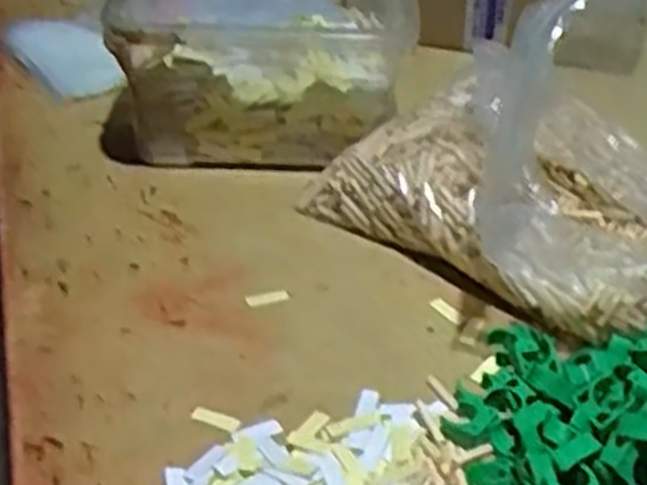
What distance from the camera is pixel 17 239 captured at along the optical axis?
2.216 ft

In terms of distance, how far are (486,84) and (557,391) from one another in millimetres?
212

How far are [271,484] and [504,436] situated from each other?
12.5cm

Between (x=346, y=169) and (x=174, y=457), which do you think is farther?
(x=346, y=169)

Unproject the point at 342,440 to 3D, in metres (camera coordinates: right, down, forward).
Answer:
(0.010, 0.105, 0.529)

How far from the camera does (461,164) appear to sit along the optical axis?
65.8 centimetres

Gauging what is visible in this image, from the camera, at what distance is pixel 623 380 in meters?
0.527

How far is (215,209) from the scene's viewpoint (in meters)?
0.721

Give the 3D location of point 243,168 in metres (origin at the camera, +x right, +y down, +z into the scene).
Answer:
(-0.062, -0.058, 0.761)

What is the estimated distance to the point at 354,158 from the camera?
70.6 cm

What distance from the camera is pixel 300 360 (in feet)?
1.944

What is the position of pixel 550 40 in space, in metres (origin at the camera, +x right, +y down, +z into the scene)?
(0.127, -0.113, 0.545)

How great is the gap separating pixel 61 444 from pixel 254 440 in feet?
0.331

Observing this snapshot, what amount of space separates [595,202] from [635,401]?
197 millimetres

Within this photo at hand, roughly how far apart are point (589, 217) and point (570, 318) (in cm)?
8.6

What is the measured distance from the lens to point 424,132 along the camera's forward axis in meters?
0.678

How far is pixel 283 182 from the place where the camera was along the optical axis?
2.408ft

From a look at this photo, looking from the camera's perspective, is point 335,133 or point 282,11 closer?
point 335,133

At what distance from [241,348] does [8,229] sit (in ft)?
0.677

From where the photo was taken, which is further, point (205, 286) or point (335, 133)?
point (335, 133)

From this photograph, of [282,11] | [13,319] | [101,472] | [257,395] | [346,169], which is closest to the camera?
[101,472]

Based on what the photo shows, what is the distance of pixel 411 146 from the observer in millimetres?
677

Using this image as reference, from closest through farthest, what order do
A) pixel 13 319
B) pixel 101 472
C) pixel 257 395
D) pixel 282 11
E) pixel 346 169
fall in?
1. pixel 101 472
2. pixel 257 395
3. pixel 13 319
4. pixel 346 169
5. pixel 282 11
